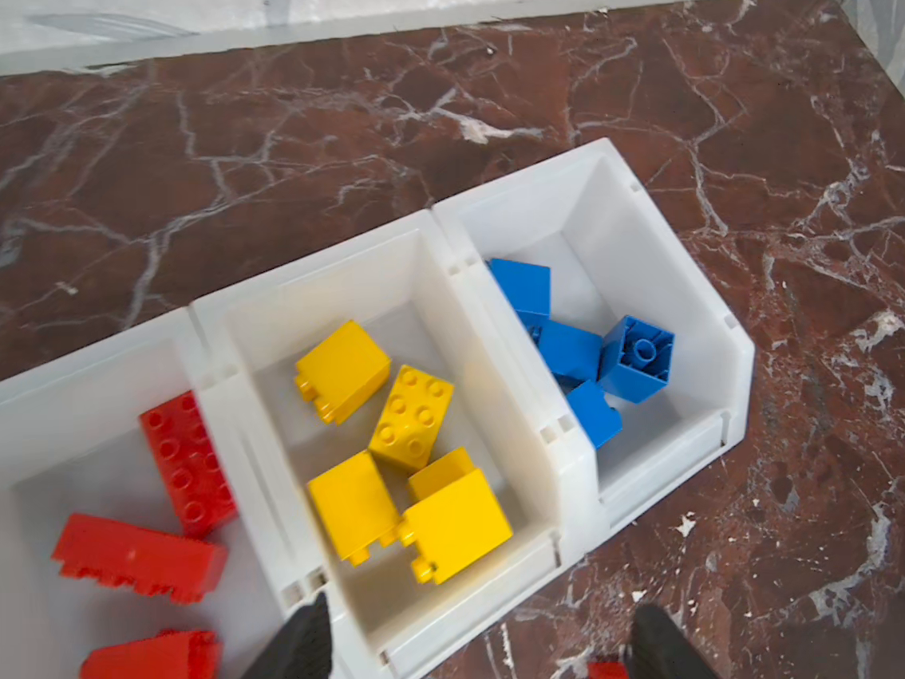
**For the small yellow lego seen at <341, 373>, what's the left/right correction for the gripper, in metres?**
Looks like 0.070 m left.

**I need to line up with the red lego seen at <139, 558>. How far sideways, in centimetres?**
About 14.9 cm left, I think.

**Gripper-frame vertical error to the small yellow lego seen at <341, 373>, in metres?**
The gripper should go 0.060 m down.

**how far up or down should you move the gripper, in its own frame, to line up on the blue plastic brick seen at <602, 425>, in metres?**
Move 0.093 m down.

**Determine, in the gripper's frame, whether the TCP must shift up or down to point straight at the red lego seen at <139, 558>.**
Move the gripper down.

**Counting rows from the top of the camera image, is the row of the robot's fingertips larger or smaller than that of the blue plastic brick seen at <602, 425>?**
The row number is larger for the robot's fingertips.

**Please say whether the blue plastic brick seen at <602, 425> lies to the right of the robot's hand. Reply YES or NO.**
YES

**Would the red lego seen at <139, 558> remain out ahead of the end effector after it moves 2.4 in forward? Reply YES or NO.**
YES

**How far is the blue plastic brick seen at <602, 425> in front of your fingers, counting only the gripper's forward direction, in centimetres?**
The blue plastic brick seen at <602, 425>: 18.5 cm.

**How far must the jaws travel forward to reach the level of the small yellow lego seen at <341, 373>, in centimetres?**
18.5 cm along the approach axis.

